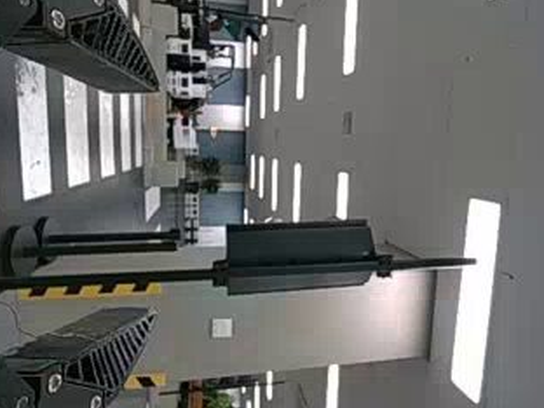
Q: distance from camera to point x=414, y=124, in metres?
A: 2.94 m
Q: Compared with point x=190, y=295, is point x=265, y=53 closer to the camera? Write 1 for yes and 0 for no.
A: 0
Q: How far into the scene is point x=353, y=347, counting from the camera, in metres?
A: 2.56 m
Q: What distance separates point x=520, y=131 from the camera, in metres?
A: 1.91 m
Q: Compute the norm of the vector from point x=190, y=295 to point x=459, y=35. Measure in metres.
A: 2.40 m
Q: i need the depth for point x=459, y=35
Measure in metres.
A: 2.38 m
